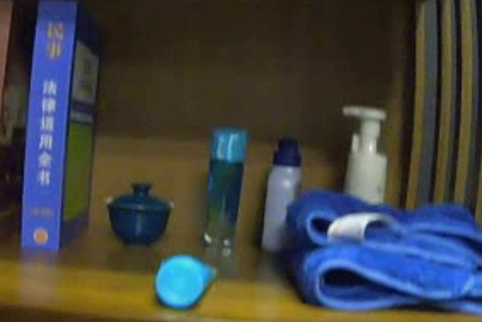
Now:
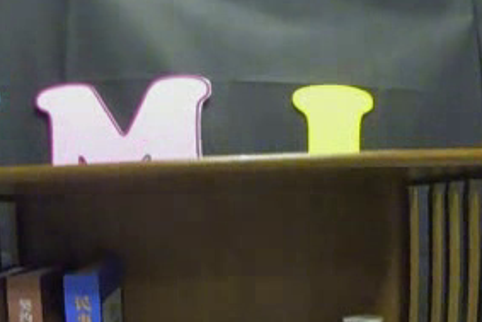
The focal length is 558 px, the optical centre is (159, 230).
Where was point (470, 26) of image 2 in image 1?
out of view
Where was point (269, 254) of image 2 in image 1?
[264, 49]
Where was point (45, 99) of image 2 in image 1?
out of view
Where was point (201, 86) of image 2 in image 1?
out of view
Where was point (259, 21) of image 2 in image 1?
out of view
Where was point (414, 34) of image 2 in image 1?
out of view
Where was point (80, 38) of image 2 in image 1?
out of view
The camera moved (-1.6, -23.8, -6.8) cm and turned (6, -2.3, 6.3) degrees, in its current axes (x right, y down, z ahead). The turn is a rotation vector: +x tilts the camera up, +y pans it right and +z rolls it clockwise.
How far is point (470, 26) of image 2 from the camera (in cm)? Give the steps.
Same point in image 1: out of view, so can't triangulate
Estimated depth ≈ 103.9 cm
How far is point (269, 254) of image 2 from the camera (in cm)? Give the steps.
Same point in image 1: (264, 49)
Lens distortion: too large to triangulate
Estimated depth ≈ 73.4 cm
